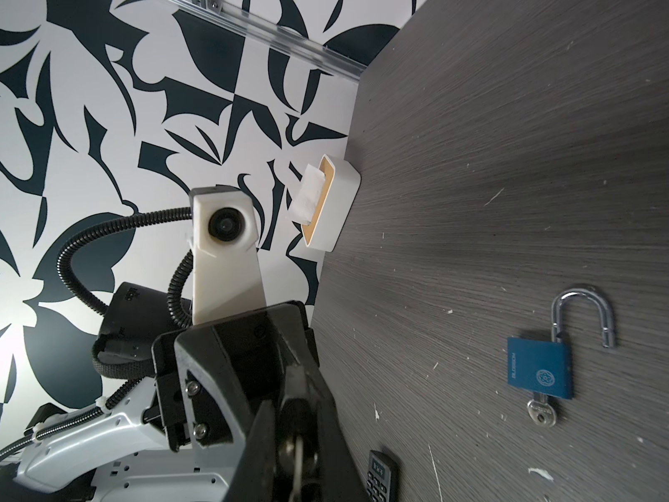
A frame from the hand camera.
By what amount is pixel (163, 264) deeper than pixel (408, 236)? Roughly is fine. ~8 in
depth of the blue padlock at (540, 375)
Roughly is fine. ~9 in
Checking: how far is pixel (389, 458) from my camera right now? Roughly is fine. ~14 in
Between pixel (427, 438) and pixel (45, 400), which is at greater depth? Pixel (45, 400)
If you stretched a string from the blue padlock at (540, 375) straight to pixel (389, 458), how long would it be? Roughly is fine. ~8 in
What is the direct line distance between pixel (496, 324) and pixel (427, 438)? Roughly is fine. ~5 in
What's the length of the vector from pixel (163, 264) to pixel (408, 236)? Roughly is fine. ~21 in
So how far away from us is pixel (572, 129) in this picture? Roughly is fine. ~10 in
